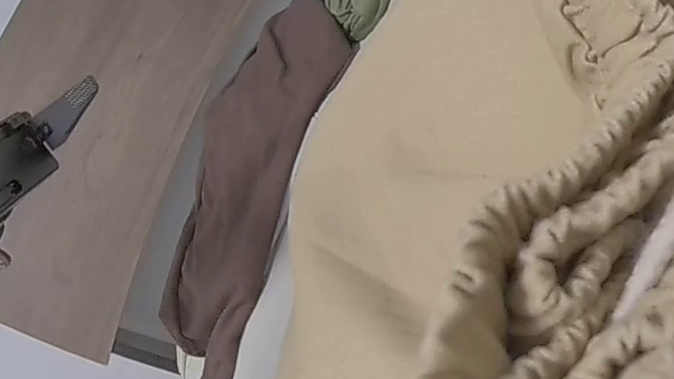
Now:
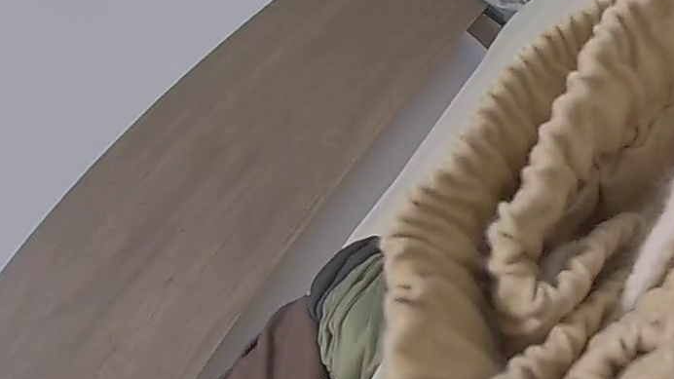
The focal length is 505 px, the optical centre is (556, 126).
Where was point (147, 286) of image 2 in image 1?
[118, 69]
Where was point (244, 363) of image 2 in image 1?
[250, 63]
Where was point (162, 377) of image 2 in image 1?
[149, 151]
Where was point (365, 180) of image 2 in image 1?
out of view
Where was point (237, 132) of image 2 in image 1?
out of view
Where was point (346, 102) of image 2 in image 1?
out of view
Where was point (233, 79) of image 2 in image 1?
out of view
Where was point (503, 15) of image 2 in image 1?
out of view
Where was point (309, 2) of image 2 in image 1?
out of view
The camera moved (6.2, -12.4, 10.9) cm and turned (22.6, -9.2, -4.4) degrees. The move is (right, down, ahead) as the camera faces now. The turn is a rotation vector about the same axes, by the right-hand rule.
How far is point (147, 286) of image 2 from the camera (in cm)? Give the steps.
Same point in image 1: (118, 69)
Lens distortion: too large to triangulate
Depth by eye ≈ 70.0 cm
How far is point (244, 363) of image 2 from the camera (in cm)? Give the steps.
Same point in image 1: (250, 63)
Lens distortion: too large to triangulate
Depth by eye ≈ 43.8 cm
